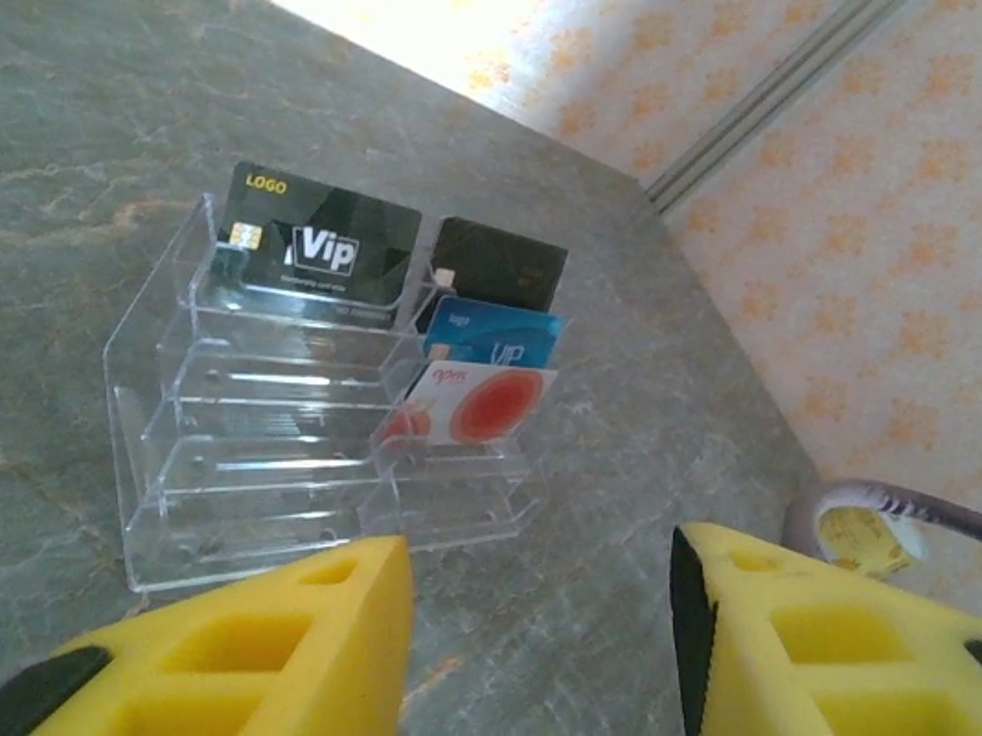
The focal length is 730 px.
A grasp on the thin credit card near <480, 332> requires a jaw opening of about 2.9 cm.
The camera sees the thin credit card near <480, 332> at a depth of 34.3 cm.
